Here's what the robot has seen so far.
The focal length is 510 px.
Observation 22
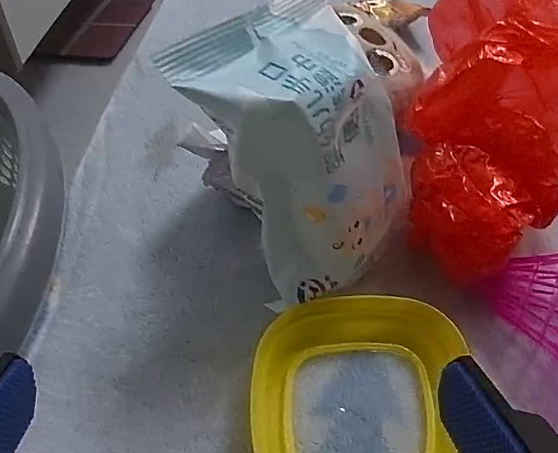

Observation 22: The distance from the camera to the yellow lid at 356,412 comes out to 16cm.
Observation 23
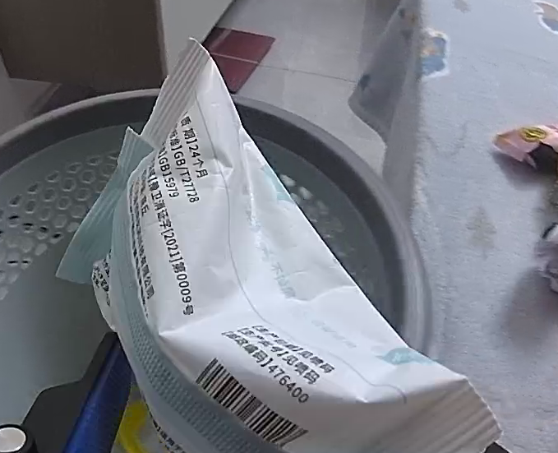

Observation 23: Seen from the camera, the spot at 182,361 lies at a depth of 8cm.
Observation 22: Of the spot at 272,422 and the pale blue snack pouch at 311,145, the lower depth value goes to the pale blue snack pouch at 311,145.
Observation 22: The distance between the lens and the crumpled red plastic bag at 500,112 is 17cm.
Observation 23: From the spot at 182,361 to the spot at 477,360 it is 17cm.
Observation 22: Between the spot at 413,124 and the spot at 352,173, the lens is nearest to the spot at 352,173.
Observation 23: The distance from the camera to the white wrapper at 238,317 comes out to 9cm.
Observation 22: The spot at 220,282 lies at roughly 19cm from the camera.
